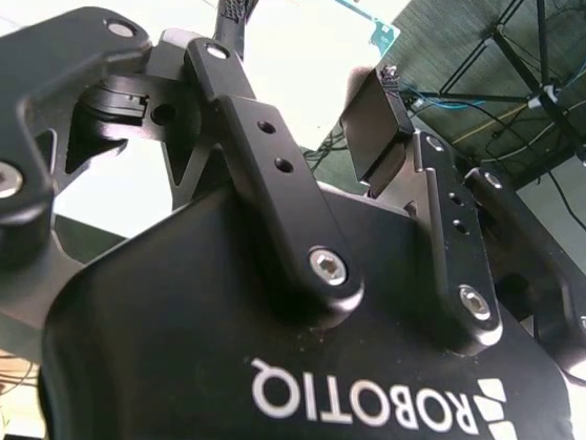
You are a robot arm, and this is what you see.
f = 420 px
How far is point (497, 160) from me, looking through this camera?
164.9 centimeters.
How far off is point (401, 186) from whoever took this picture?
12.1 centimeters.
Which one is closer up, point (402, 380) or point (378, 196)?
Point (402, 380).
